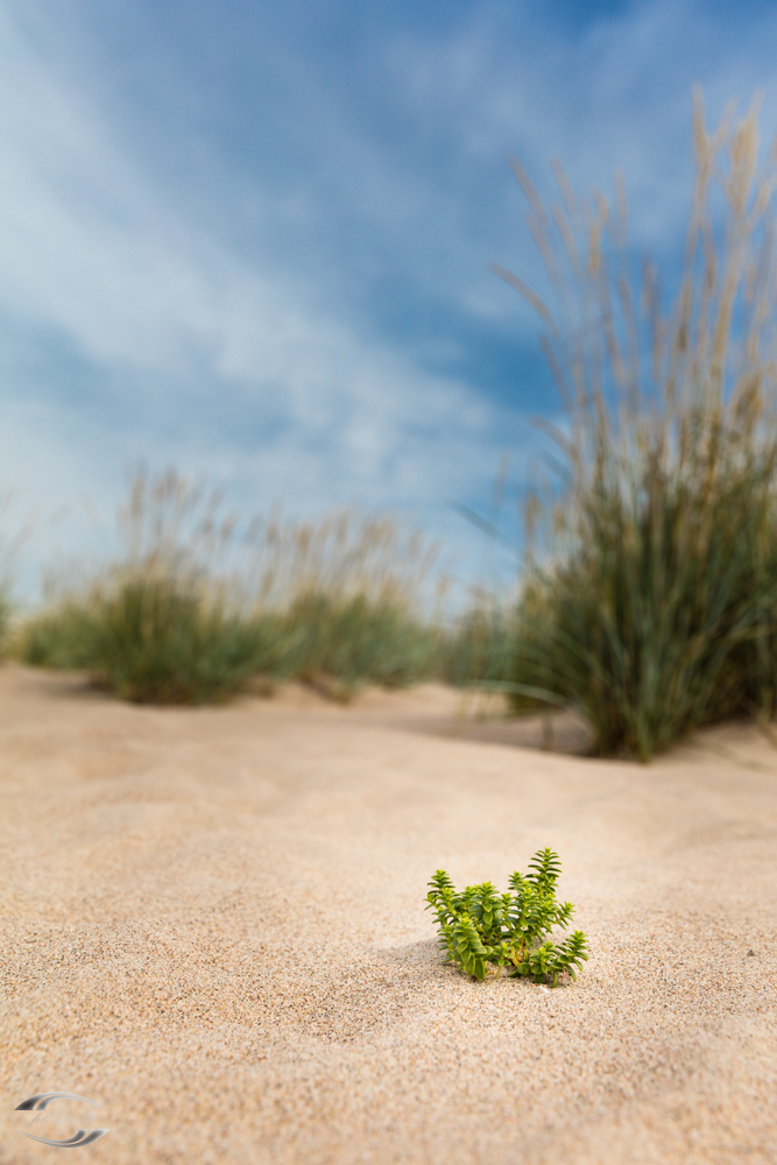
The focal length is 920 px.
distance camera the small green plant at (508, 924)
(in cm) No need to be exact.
roughly 75 cm

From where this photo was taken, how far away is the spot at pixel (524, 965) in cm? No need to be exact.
roughly 74 cm

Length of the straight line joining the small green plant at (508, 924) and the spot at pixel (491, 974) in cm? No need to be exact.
roughly 4 cm

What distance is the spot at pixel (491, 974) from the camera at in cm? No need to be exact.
roughly 74 cm

